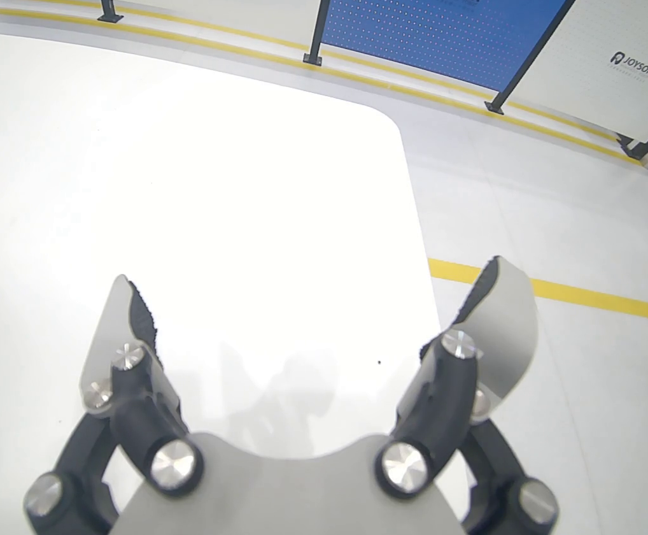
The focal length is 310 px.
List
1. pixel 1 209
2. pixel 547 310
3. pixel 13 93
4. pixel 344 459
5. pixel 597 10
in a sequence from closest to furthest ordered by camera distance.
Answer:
1. pixel 344 459
2. pixel 1 209
3. pixel 13 93
4. pixel 547 310
5. pixel 597 10

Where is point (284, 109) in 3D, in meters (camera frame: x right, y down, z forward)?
(-0.049, -0.201, 0.380)

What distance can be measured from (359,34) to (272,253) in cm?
243.6

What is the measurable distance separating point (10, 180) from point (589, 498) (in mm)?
1545

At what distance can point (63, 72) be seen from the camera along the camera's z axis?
0.314m

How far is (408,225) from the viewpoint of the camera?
324 mm

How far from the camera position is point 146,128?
0.984 feet

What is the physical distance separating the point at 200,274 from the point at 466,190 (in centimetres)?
176.0

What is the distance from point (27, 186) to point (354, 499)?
0.332m

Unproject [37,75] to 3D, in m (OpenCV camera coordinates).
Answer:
(-0.335, -0.226, 0.301)

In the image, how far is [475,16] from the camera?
194.4 centimetres

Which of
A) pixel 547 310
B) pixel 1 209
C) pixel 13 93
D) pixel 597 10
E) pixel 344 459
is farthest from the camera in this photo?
pixel 597 10

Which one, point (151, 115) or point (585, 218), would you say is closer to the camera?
point (151, 115)

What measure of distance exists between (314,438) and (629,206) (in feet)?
9.188

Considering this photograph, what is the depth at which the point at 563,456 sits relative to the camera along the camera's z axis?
1.006 metres

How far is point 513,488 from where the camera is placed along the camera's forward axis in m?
0.070

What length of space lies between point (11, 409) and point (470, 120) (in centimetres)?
262.2

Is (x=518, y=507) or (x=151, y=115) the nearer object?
(x=518, y=507)

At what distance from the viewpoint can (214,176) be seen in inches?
11.39

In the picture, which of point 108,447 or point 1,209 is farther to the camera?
point 1,209

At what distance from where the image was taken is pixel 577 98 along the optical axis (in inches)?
90.56

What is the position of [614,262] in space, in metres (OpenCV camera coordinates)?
(1.539, -0.025, 1.669)

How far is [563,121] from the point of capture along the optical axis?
2575 mm
